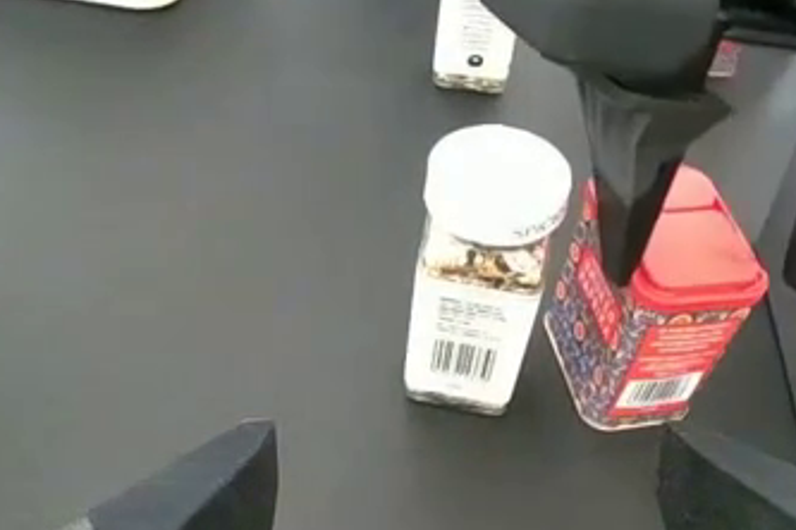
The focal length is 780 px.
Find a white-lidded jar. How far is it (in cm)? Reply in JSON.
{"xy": [500, 173], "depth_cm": 24.1}
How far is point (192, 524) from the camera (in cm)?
7.5
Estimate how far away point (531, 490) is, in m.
0.291
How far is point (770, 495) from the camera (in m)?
0.080
